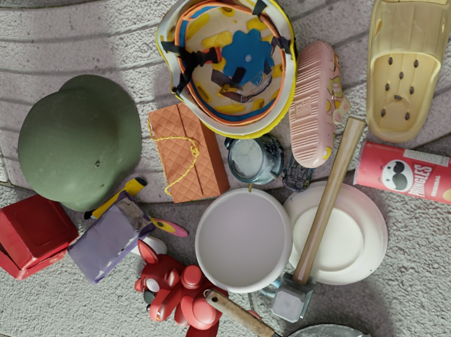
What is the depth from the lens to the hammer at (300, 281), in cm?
84.7
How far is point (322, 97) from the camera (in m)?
0.812
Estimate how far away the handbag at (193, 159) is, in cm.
98.0
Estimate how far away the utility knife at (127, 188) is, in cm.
108.0
